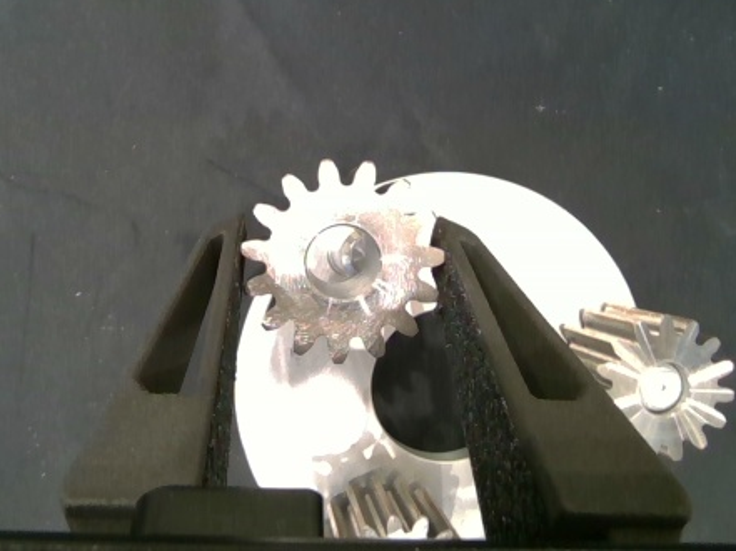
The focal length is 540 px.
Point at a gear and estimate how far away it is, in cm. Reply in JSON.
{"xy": [342, 252], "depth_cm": 11.1}
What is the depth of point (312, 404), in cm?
17.5
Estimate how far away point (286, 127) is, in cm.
18.0
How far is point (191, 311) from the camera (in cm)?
9.5
